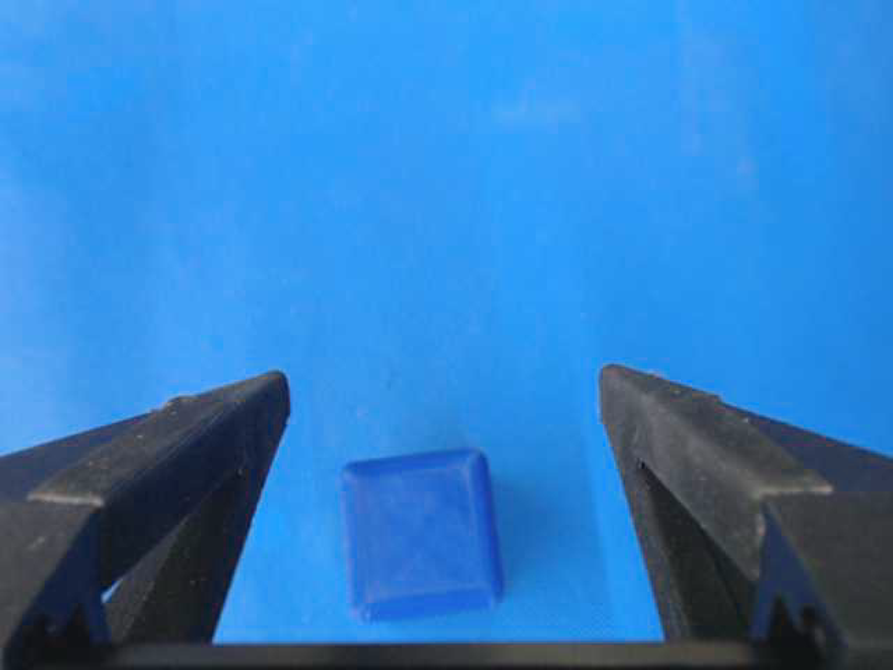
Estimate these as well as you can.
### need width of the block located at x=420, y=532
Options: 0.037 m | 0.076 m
0.037 m

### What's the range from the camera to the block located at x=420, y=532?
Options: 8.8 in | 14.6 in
8.8 in

